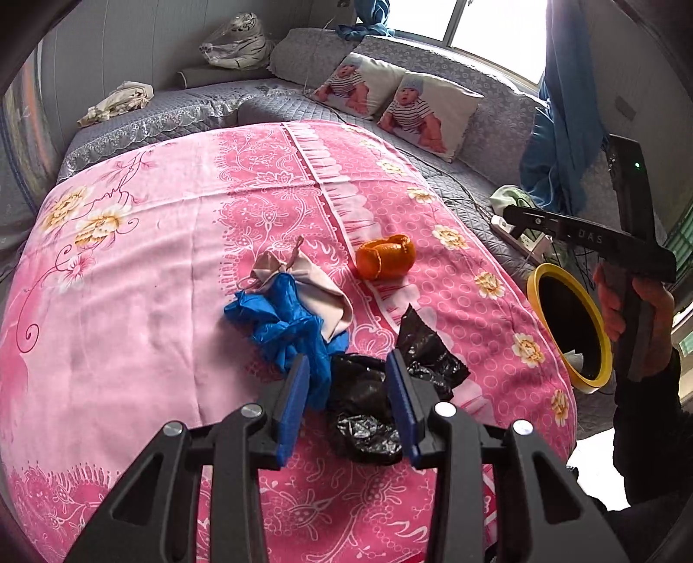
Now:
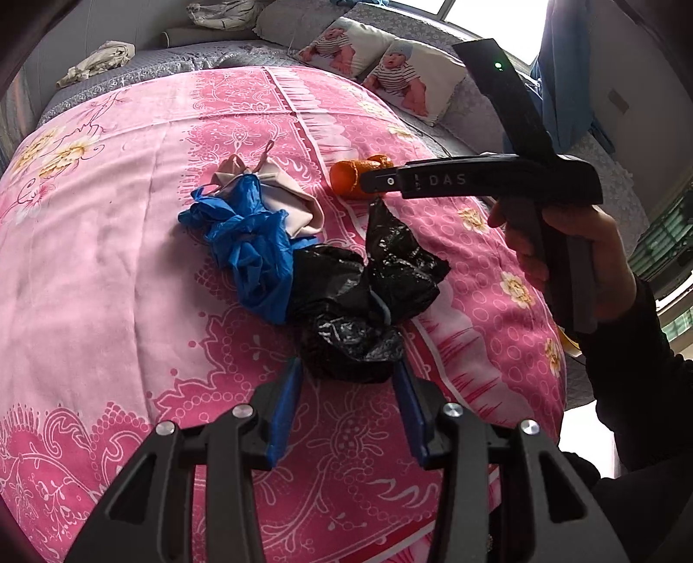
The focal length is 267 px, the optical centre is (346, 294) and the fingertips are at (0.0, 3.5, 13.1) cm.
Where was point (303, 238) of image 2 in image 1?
[337, 336]
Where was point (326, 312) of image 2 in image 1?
[347, 411]
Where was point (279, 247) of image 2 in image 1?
[318, 355]
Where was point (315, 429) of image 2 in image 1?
[349, 486]
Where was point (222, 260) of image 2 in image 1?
[271, 359]
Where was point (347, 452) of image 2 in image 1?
[373, 502]
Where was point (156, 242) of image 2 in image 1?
[207, 333]
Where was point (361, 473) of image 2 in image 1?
[383, 517]
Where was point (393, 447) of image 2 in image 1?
[409, 497]
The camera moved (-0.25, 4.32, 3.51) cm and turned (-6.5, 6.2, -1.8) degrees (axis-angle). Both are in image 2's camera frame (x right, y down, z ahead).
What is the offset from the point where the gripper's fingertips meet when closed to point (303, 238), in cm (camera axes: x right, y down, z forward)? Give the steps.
Match in image 1: (337, 336)
Lens distortion: small
Corrected for the turn = (337, 336) rotated by (6.5, -6.2, 1.8) degrees = (307, 305)
Shift in y = 305 − 238 = 67 px
Pixels from centre = 305 − 294 = 11 px
Depth = (focal length × move down − pixels from centre × move ahead) / shift = (267 × 4.32 − 11 × 3.51) / 67 = (1153.44 − 38.61) / 67 = 1114.83 / 67 = 16.6 cm
Right of the camera ≈ -2.8 cm
Down from the camera ≈ -3.6 cm
Offset = (right, down, depth) − fingertips = (-2.8, -3.6, 16.6) − (0.0, 3.5, 13.1) = (-2.8, -7.1, 3.5) cm
Between the fingers? no
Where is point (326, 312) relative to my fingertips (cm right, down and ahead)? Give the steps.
Match in image 1: (347, 411)
Lens distortion: too large to triangulate
Estimated depth ≈ 12.6 cm
Right of the camera = (x − centre x) × depth / focal length = (326 − 346) × 12.6 / 267 = -0.9 cm
Down from the camera = (y − centre y) × depth / focal length = (312 − 294) × 12.6 / 267 = 0.8 cm
Offset = (right, down, depth) − fingertips = (-0.9, 0.8, 12.6) − (0.0, 3.5, 13.1) = (-0.9, -2.7, -0.5) cm
Between the fingers? no
